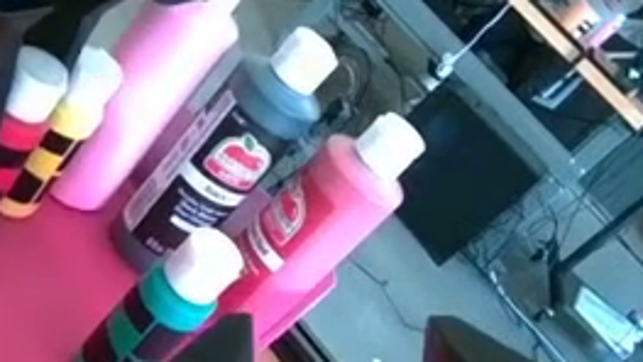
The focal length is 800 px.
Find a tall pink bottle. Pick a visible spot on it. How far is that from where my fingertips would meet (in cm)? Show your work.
Where the fingertips would meet: pixel (350, 349), depth: about 10.9 cm
Tall pink bottle: pixel (174, 40), depth: about 39.5 cm
Ahead = object depth - fingertip depth = 39.5 - 10.9 = 28.6 cm
Right of the fingertips: about -5.9 cm
Down from the fingertips: about -10.5 cm
Total distance = sqrt(ahead^2 + right^2 + down^2) = sqrt(28.6^2 + (-5.9)^2 + (-10.5)^2) = 31.0 cm
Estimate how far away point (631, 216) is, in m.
3.156
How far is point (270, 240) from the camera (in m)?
0.413
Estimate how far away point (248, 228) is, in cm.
42.5
